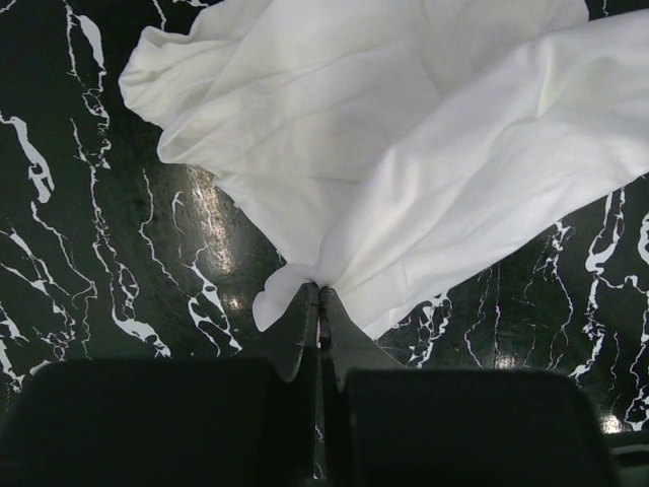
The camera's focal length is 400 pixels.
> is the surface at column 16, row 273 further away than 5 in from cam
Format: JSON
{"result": true}
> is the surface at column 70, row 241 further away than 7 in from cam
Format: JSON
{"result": true}
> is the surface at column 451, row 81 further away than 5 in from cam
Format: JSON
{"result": true}
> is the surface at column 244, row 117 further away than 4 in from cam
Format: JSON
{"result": true}
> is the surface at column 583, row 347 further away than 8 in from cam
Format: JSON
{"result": true}
